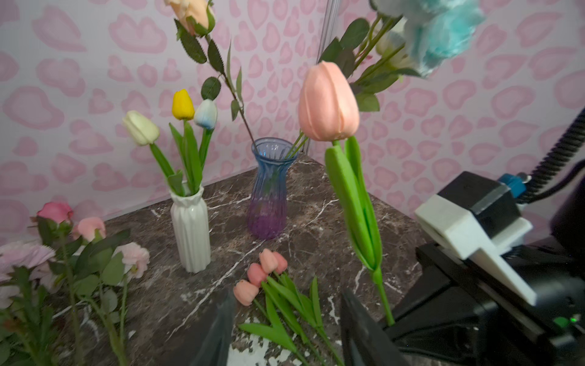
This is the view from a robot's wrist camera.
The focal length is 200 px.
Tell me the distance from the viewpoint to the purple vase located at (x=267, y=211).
47.8 cm
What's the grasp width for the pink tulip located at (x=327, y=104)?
3.3 cm
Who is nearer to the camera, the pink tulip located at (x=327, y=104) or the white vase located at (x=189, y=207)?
the pink tulip
